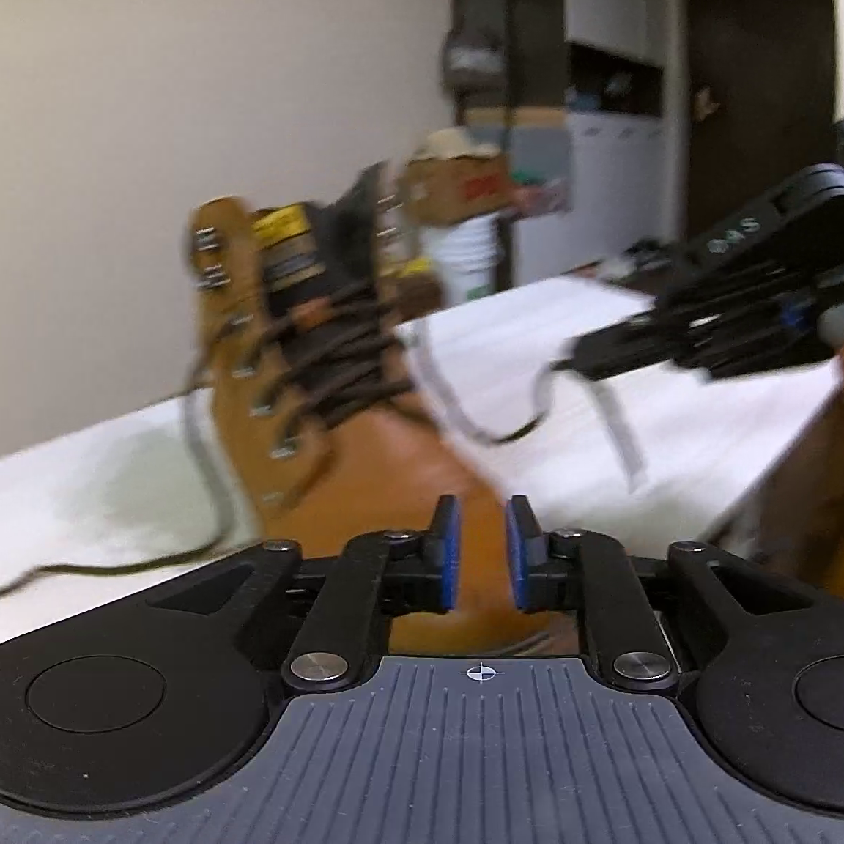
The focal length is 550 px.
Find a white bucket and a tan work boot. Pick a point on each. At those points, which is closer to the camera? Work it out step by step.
White bucket: at (464, 253), depth ~ 223.9 cm
Tan work boot: at (333, 445), depth ~ 21.9 cm
Comparison: 21.9 < 223.9
Closer to the camera: tan work boot
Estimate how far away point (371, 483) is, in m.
0.212
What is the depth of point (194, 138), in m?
1.552
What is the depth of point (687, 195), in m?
3.078
